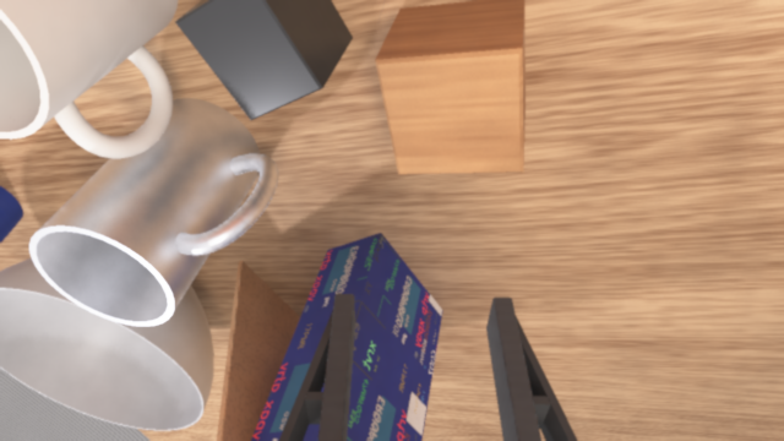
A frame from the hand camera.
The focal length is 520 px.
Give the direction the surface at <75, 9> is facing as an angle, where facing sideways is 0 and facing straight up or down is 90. 0 degrees
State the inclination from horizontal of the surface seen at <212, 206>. 90 degrees
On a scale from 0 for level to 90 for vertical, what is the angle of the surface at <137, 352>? 54 degrees
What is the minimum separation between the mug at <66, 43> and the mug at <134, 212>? 7 mm
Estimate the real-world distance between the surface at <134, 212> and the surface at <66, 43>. 77 mm
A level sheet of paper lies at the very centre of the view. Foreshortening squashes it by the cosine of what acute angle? 44 degrees
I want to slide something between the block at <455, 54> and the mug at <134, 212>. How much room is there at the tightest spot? 68 mm
